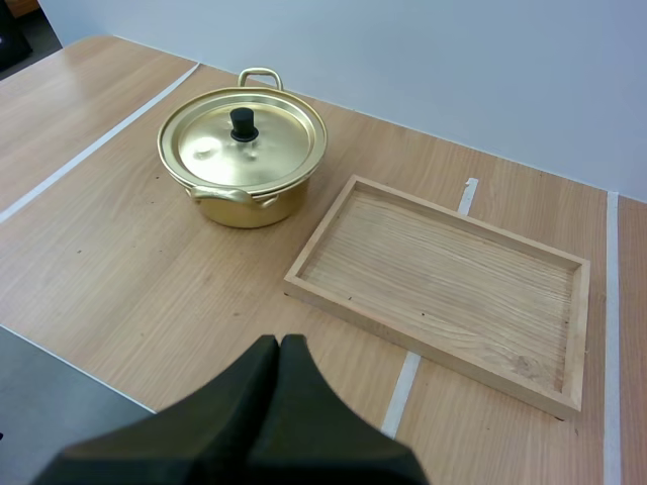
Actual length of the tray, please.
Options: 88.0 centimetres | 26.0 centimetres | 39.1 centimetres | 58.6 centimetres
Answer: 26.0 centimetres
